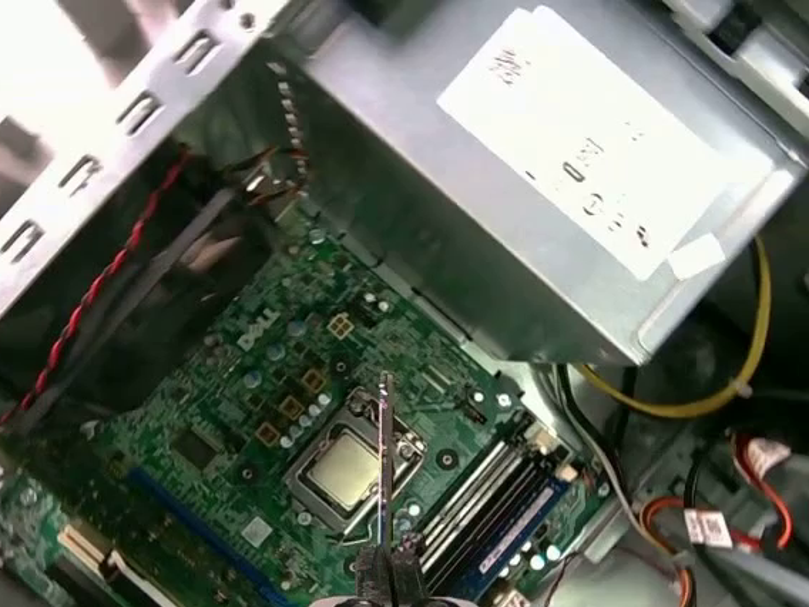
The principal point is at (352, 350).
**position of the white printed label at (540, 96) wrt camera, x right, y down, z forward, units millimeters?**
(54, -73, 161)

**What are the coordinates, in millimeters, of the CPU socket in a camera-centered frame with axes x right, y down, z forward?**
(-11, 66, 293)

